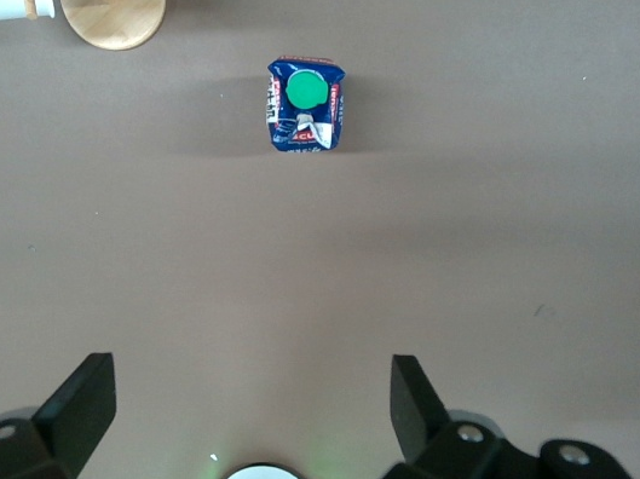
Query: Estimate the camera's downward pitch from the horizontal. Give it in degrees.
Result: 73
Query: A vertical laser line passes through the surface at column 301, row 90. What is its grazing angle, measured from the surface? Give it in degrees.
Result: 89
